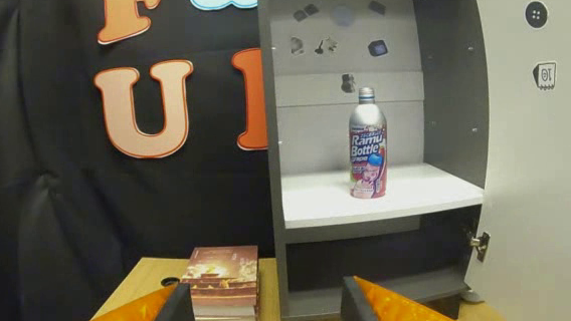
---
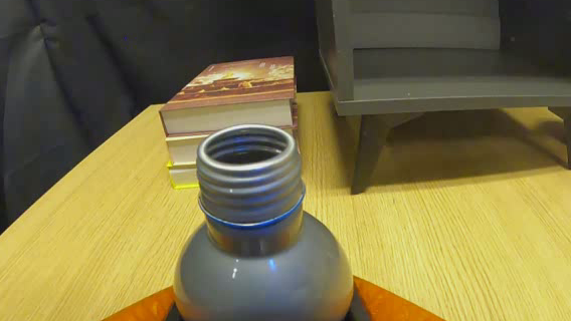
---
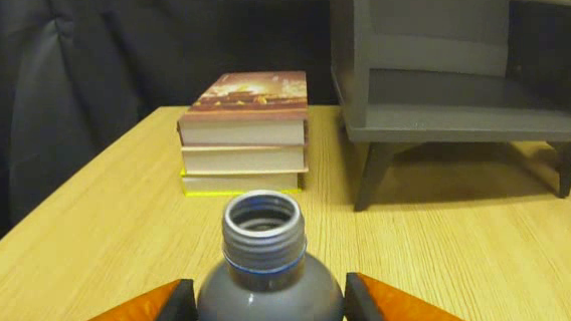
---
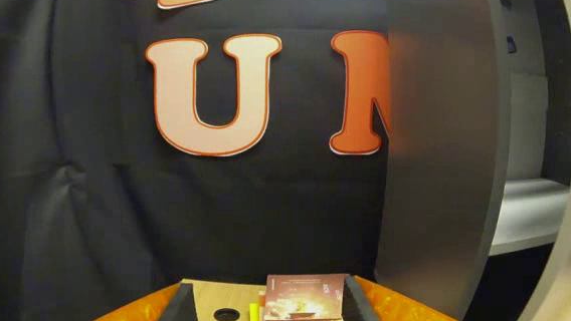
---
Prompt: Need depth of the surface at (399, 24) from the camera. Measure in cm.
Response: 47.6 centimetres

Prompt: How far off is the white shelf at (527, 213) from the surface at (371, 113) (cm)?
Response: 44.5 centimetres

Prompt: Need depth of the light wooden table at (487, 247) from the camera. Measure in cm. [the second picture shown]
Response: 30.1 centimetres

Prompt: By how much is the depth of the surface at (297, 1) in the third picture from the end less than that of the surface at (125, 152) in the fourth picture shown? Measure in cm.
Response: 13.8 centimetres

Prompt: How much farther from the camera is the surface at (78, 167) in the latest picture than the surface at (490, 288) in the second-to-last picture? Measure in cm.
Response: 46.3 centimetres

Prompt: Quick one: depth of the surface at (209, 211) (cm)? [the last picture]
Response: 80.9 centimetres

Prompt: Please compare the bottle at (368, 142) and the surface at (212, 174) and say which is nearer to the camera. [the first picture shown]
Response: The bottle at (368, 142)

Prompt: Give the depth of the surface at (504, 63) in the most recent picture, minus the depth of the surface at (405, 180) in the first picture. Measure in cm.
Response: -41.7 centimetres

